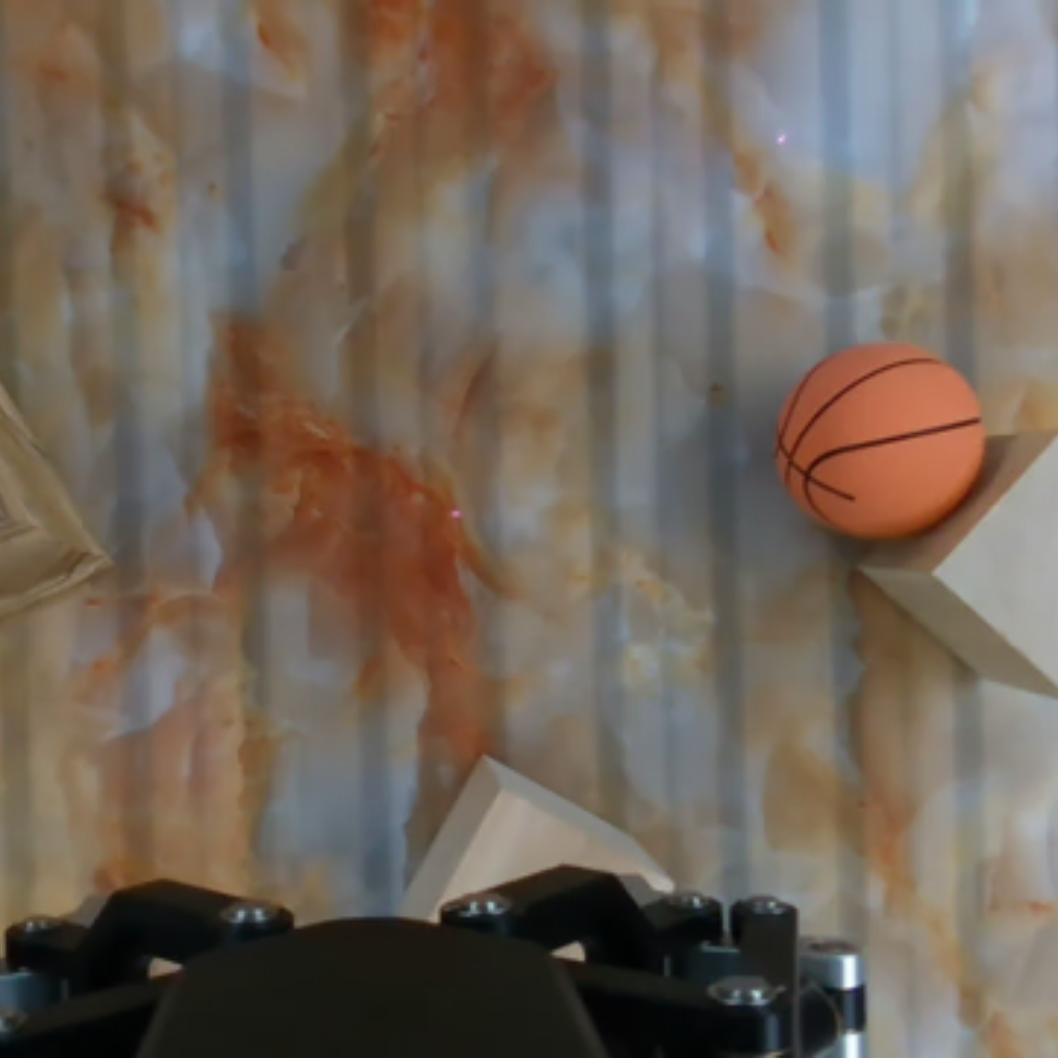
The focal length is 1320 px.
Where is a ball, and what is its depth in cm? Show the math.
Location: (883, 421)
Opposite edges: (880, 345), (880, 539)
Apparent span = 539 − 345 = 194 px
True span ≈ 5.9 cm
Depth = focal length × true span ÷ apparent span = 1320 × 5.9 ÷ 194 = 40.1 cm
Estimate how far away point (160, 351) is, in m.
0.448
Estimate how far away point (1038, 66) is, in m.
0.449
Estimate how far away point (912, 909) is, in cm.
45.5
